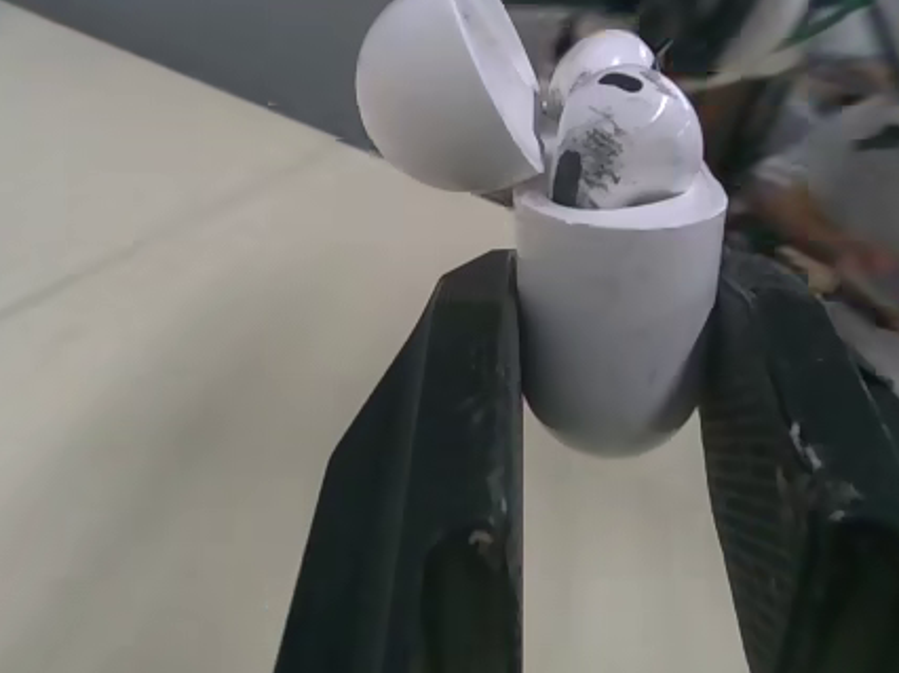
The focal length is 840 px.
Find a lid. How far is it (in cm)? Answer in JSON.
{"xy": [437, 81], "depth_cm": 7.5}
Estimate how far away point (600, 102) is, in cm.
7.6
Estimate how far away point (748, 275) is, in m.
0.082
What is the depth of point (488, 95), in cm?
7.4
